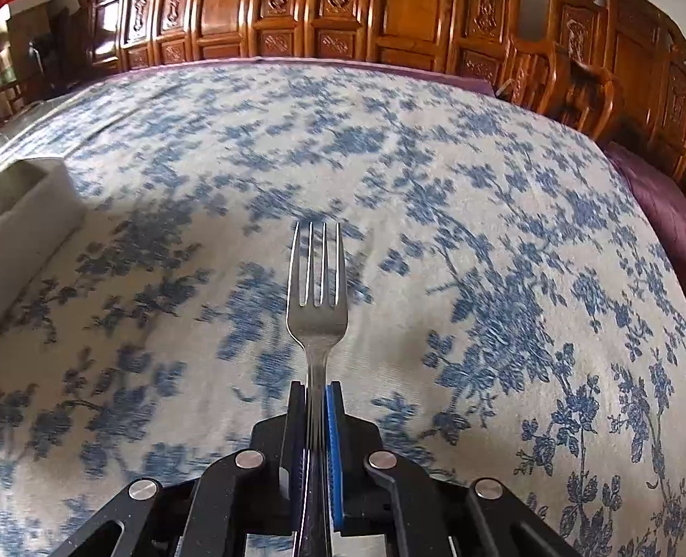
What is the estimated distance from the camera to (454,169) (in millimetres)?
276

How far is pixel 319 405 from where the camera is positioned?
0.371ft

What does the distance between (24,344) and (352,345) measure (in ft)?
0.653

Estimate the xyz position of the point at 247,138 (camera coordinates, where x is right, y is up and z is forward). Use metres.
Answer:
(-0.088, 0.135, 0.296)

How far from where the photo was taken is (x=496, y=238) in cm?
21.8

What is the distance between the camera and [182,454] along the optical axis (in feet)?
0.378

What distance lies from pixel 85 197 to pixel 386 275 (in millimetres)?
266

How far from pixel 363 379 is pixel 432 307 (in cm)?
5.6

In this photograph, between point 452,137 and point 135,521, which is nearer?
point 135,521

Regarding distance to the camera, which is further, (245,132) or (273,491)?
(245,132)

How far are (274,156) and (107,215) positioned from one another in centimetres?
14.4

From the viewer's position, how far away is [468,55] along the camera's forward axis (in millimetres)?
887

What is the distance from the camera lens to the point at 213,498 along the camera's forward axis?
0.058 m

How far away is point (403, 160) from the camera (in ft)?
0.909

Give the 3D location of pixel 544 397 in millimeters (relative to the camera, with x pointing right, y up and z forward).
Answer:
(102, -56, 142)

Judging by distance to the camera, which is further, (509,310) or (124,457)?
(509,310)

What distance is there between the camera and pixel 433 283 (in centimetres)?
18.6

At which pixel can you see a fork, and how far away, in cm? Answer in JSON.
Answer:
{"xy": [318, 321], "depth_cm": 14.6}
